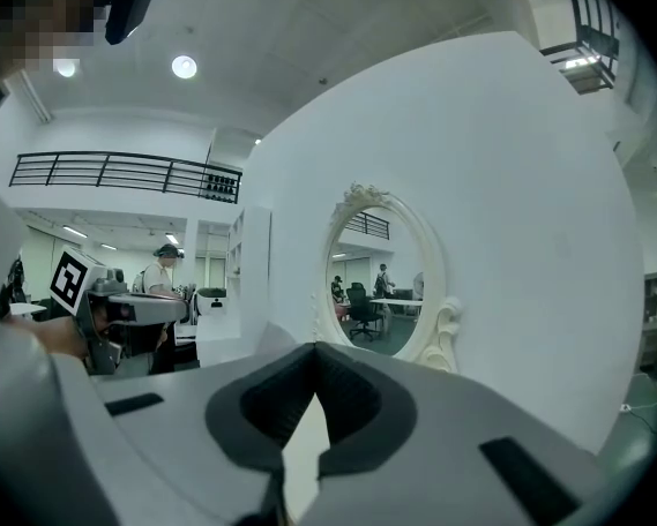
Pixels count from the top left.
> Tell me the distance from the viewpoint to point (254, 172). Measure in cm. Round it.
Looks like 230 cm.
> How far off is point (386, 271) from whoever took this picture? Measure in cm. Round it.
Estimated at 59 cm.
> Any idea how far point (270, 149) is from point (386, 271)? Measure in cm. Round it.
They're about 208 cm apart.
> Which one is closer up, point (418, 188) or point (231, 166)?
Looks like point (418, 188).
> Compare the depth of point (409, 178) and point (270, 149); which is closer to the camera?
Pretty sure it's point (409, 178).
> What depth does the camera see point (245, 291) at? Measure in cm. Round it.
Estimated at 134 cm.
